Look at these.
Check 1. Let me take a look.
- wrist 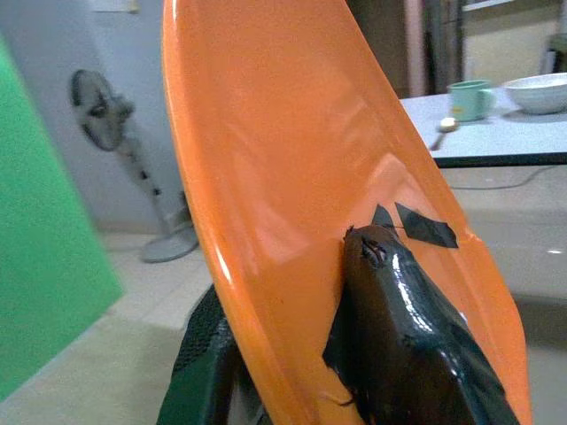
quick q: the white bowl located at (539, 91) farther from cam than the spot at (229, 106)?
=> yes
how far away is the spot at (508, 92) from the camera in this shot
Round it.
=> around 31 inches
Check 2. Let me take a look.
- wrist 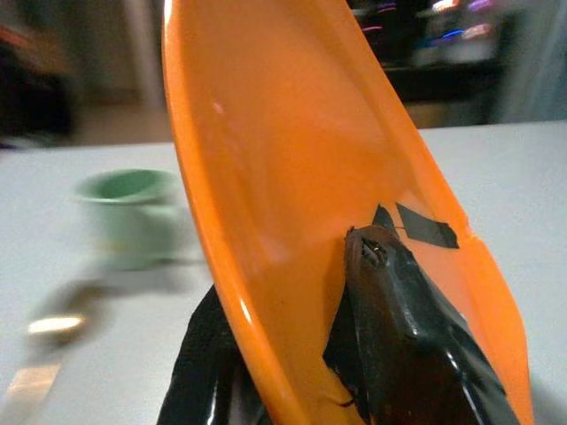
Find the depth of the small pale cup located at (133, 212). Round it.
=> around 13 inches
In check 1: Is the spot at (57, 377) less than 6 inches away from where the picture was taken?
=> no
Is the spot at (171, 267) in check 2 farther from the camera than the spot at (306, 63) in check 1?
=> yes
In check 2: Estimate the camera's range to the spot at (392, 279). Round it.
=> around 3 inches
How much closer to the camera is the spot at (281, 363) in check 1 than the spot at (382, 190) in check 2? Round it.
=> 4 inches
